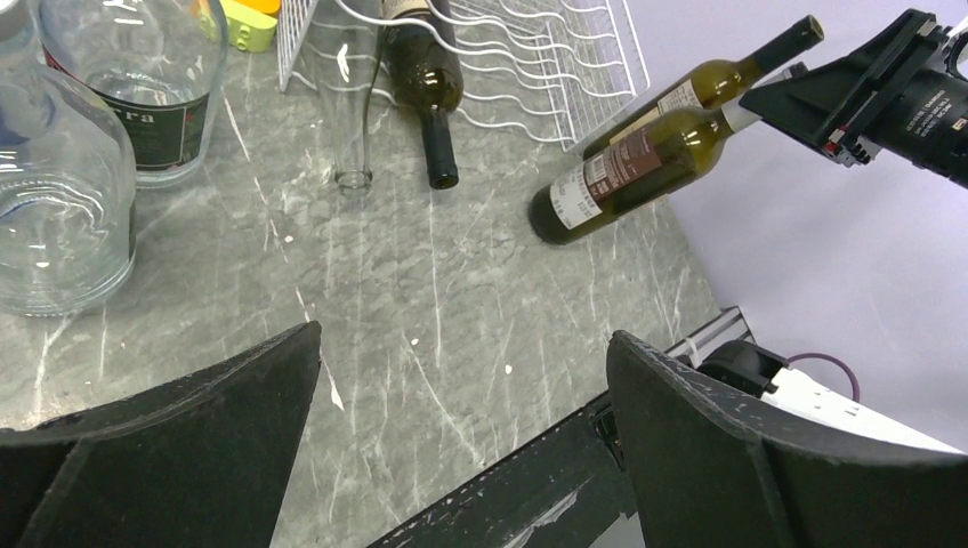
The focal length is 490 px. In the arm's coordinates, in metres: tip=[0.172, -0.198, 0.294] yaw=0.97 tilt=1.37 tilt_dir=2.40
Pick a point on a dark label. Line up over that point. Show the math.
Dark label: at (167, 133)
Where the gripper would land: (256, 433)
Error right in the picture: about -0.105 m
Error up in the picture: about 0.166 m
Picture right, in the arm's axes = (cos(yaw), sin(yaw)) = (cos(0.97), sin(0.97)) = (0.565, 0.825)
Picture up, in the arm's axes = (-sin(yaw), cos(yaw)) = (-0.825, 0.565)
Move = error right * picture right + error up * picture up = -0.105 * (0.565, 0.825) + 0.166 * (-0.825, 0.565) = (-0.196, 0.007) m
Target = tip + move = (0.172, -0.198) + (-0.196, 0.007) = (-0.024, -0.191) m
Length of the move = sqrt((-0.196)^2 + 0.007^2) = 0.196 m
Lined up before the move (within 0.02 m)? 0.196 >= 0.02, so no
